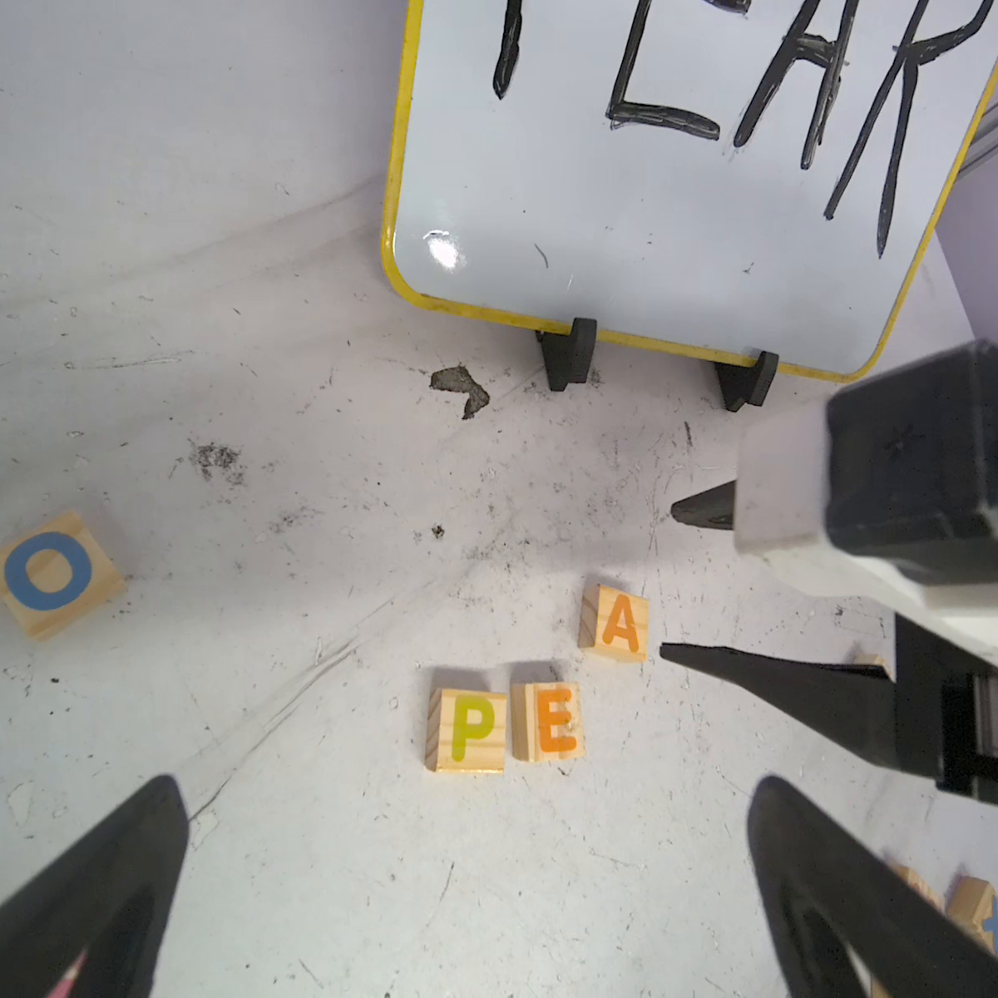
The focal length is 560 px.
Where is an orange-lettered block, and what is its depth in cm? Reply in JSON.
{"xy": [612, 611], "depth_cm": 27.4}
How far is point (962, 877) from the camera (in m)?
0.347
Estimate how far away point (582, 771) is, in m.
0.260
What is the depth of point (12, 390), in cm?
20.7
